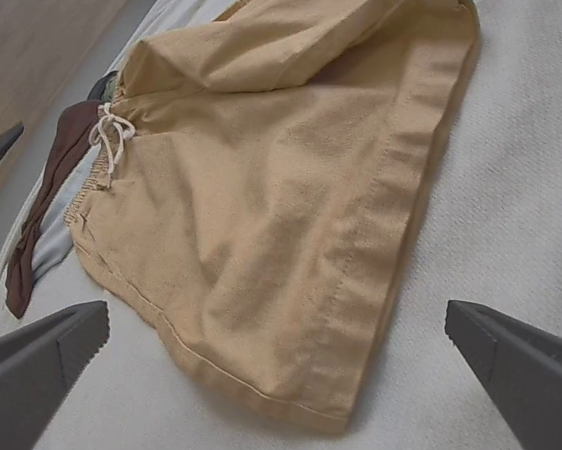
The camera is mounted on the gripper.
Tell me the distance from the camera to the spot at pixel 388,407. Tell me briefly. It's about 13.3 centimetres away.
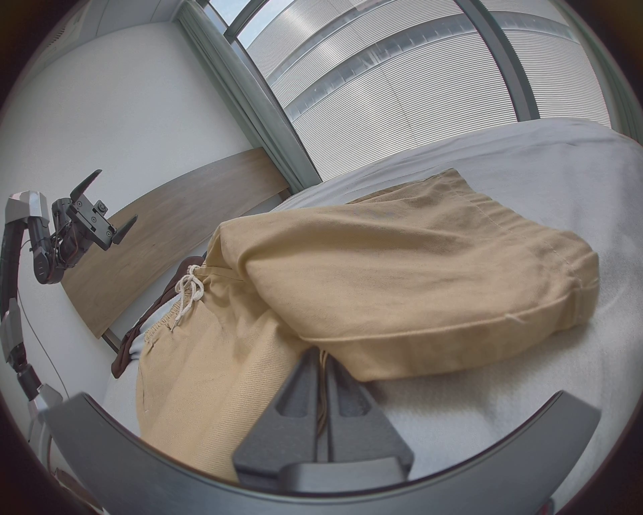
Tell me the distance from the camera to the spot at pixel 433,194. Tell me briefly. It's about 15.4 centimetres away.
